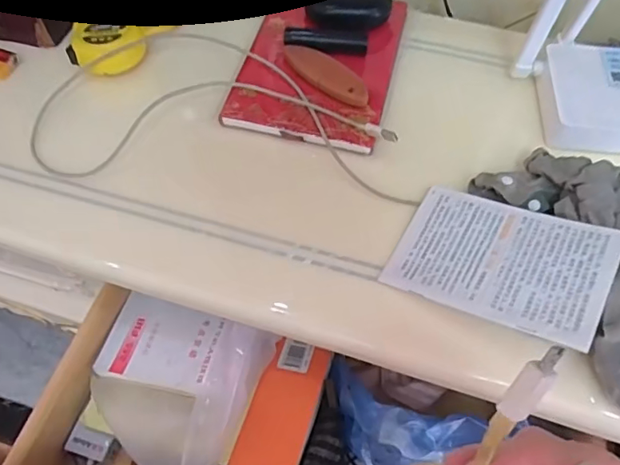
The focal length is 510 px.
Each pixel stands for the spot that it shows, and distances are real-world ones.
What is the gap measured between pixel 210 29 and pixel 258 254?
0.885 feet

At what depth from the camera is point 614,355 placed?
34.5 cm

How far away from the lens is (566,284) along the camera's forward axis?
359 mm

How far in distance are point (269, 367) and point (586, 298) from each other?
0.270m

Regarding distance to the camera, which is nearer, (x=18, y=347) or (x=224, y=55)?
(x=224, y=55)

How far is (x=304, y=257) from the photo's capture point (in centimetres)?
41.6

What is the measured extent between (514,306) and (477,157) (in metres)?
0.173

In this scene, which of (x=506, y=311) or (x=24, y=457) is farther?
(x=24, y=457)

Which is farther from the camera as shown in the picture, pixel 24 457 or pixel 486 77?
pixel 486 77

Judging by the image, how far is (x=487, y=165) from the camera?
0.475 m

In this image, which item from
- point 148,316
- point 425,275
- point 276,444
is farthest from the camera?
point 148,316

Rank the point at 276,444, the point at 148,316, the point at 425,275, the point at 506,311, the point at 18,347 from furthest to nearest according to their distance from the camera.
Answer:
the point at 18,347 → the point at 148,316 → the point at 276,444 → the point at 425,275 → the point at 506,311

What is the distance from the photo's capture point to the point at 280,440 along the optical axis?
1.475 ft

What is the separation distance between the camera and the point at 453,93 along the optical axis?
51.6cm

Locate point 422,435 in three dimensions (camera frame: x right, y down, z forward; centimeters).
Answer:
(8.8, 16.0, 40.3)

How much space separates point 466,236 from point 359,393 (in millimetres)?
159

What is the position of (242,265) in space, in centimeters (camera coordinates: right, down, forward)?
(-5.4, 2.7, 41.0)

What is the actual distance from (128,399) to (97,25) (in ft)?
1.183

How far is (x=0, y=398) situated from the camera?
837 mm

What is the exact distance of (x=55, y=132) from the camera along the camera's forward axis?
0.476m

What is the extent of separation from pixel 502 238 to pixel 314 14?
1.006 feet

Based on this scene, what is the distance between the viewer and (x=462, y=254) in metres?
0.398

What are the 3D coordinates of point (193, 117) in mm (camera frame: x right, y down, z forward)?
(-109, -108, 478)
